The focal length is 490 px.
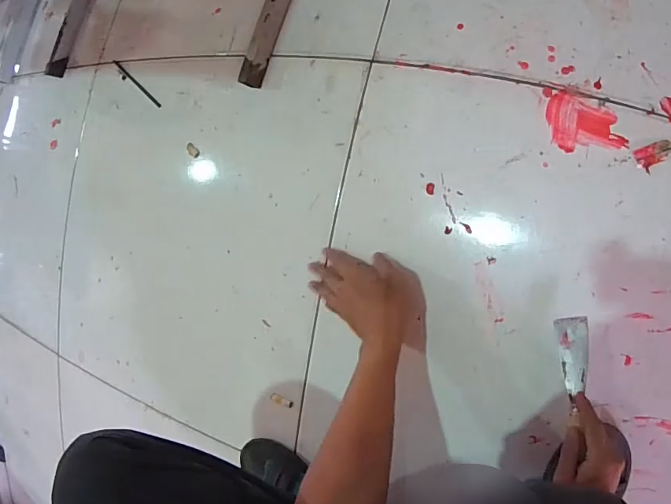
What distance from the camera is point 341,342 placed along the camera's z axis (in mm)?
653

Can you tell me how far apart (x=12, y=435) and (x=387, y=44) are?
136.1 cm

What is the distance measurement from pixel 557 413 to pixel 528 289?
0.529ft

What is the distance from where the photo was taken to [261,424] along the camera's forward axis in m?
0.702

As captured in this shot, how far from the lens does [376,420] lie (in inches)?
17.49

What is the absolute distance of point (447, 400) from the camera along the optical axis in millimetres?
586

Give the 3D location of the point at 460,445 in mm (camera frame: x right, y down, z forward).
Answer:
(158, 250, 577)

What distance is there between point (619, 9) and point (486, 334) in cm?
46.9

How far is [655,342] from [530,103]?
0.334 metres

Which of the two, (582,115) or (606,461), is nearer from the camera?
(606,461)

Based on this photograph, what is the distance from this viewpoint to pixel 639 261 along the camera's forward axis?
49.0 centimetres

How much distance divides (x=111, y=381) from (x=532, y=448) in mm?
768

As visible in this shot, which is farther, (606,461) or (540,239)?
(540,239)

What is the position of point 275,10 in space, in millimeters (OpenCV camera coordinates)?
(-102, -363, 662)

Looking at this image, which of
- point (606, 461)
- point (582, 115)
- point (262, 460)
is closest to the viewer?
point (606, 461)

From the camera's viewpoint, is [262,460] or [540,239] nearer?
[540,239]

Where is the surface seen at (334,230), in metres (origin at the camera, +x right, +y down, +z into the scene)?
(-0.001, -0.029, 0.648)

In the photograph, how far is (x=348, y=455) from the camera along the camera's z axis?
0.410 meters

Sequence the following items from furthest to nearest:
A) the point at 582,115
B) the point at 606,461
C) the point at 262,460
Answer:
1. the point at 262,460
2. the point at 582,115
3. the point at 606,461

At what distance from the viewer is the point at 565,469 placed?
444mm

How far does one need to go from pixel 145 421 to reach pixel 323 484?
1.863 feet

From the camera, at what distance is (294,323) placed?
0.679 metres

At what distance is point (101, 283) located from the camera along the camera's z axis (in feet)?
2.828
